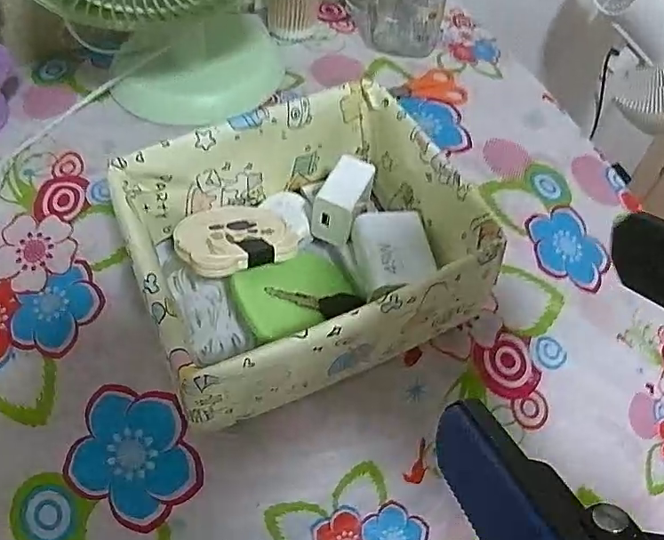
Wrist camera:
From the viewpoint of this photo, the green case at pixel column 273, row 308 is 31.4 centimeters away.
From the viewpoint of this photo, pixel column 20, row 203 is 39.3 centimeters away.
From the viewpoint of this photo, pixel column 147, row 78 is 45.8 centimeters away.
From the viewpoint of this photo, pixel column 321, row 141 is 37.4 centimeters away.
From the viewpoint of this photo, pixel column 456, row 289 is 29.9 centimeters away.
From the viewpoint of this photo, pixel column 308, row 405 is 33.8 centimeters away.
